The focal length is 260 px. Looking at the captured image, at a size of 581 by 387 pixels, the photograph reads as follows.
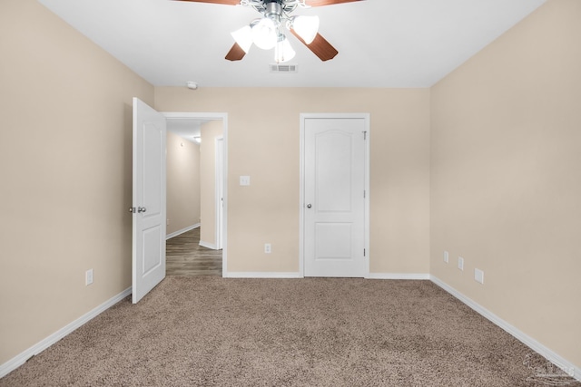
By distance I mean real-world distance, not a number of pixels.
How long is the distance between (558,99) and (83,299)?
3835 mm

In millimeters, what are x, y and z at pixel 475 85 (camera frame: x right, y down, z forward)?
(1742, -1019, 2445)

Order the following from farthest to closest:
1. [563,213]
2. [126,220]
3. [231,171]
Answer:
[231,171], [126,220], [563,213]

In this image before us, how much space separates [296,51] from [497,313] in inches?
113

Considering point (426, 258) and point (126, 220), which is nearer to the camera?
point (126, 220)

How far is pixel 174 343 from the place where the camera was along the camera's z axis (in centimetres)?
191

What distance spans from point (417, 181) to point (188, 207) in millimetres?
5797

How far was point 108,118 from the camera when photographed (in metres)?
2.46

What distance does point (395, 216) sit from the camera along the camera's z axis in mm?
3270

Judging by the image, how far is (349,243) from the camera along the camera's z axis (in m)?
3.30

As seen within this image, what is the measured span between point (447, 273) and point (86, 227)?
3.60 meters

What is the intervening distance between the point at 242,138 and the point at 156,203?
49.9 inches

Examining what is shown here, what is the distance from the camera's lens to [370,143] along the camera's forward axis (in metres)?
3.25

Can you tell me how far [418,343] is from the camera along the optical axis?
74.7 inches

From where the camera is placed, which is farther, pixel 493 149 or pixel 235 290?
pixel 235 290

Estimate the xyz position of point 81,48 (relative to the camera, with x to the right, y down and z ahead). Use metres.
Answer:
(-1.73, -1.20, 2.14)

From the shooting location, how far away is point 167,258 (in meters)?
4.24

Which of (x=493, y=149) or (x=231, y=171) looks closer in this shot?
(x=493, y=149)

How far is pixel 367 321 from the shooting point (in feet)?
7.29

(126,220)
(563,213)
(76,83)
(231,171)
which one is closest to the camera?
(563,213)

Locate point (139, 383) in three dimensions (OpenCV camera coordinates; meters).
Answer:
(-0.88, 1.11, 1.51)

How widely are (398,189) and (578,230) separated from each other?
174cm

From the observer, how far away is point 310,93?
10.7 feet
